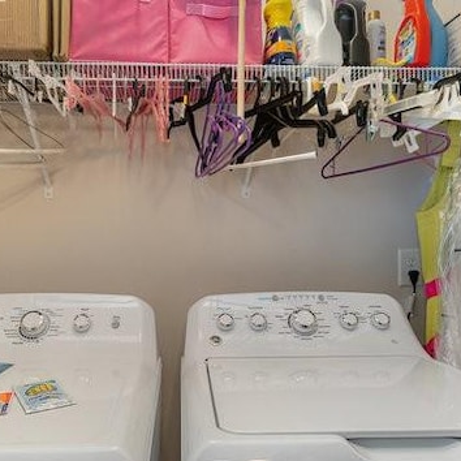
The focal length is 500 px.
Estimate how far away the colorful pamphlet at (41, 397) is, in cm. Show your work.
Opposite edges: (17, 401), (66, 392)
Physical size ≈ 9.2 cm
Size in pixels = sqrt((66 - 17)^2 + (401 - 392)^2) = 50 px
Distance from the camera = focal length * physical size / size in pixels = 500 * 9.2 / 50 = 92.0 cm
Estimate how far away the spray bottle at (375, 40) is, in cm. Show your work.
Opposite edges: (375, 10), (378, 64)
Physical size ≈ 15.6 cm
Size in pixels = sqrt((378 - 375)^2 + (64 - 10)^2) = 54 px
Distance from the camera = focal length * physical size / size in pixels = 500 * 15.6 / 54 = 144.4 cm
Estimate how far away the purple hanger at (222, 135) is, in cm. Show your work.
Opposite edges: (221, 81), (197, 177)
Physical size ≈ 28.9 cm
Size in pixels = sqrt((221 - 197)^2 + (177 - 81)^2) = 99 px
Distance from the camera = focal length * physical size / size in pixels = 500 * 28.9 / 99 = 146.0 cm
